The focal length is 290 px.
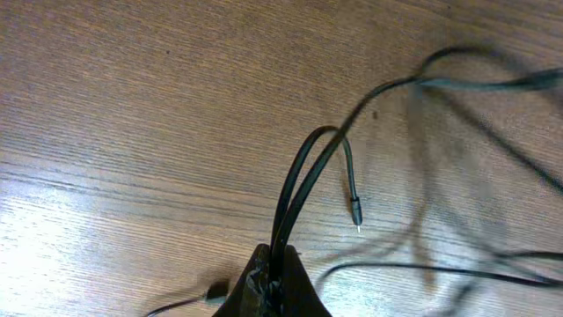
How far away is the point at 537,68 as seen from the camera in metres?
0.19

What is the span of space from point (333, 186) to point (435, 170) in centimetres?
7.4

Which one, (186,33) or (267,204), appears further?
(267,204)

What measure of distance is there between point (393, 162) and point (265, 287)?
6.25 inches

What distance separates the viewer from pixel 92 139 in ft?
0.60

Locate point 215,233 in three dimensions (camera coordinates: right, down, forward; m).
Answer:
(-0.048, 0.054, 0.206)

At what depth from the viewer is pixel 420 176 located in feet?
0.67

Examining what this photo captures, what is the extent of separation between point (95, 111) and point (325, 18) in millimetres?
153

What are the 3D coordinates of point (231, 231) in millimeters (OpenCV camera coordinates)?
(-36, 52, 206)

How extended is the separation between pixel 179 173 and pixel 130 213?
0.05 meters

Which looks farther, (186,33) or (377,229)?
(377,229)

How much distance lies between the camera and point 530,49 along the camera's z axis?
183 millimetres

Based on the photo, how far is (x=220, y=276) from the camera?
0.709ft

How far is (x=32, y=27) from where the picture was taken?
16.3 cm

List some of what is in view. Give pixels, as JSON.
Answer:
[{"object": "thin black flexible cables", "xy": [307, 187]}]

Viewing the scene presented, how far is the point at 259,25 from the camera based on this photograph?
17.0 cm

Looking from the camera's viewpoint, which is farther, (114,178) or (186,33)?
(114,178)

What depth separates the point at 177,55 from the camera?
17.1 cm
